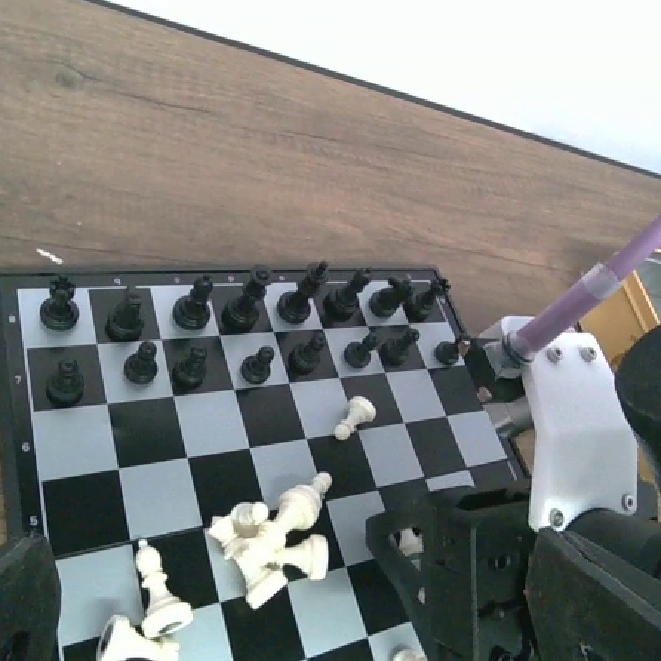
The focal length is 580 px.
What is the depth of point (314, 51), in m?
0.518
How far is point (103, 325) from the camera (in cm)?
28.7
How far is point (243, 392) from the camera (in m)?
0.299
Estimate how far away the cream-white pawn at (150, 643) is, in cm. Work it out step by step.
Actual span ≈ 3.0 cm
Edge pixels: (100, 639), (179, 646)
Span in pixels = sqrt((179 - 100)^2 + (646 - 639)^2) = 79 px
Depth = focal length * actual span / span in pixels = 580 * 3.0 / 79 = 22.0 cm
